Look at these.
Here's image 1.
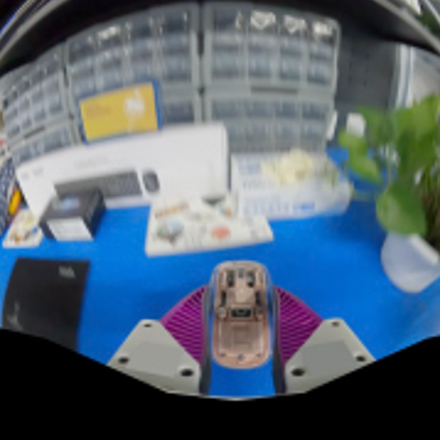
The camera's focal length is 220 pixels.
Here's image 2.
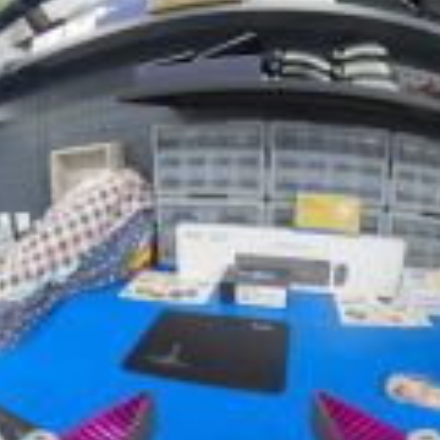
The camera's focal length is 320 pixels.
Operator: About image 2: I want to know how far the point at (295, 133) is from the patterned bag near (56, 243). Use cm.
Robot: about 60.4 cm
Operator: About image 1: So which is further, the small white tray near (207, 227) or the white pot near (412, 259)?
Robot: the small white tray
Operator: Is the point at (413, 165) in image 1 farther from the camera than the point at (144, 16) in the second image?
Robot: no
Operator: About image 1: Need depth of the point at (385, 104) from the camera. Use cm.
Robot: about 49.4 cm
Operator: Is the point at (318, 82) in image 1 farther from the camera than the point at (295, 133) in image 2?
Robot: no
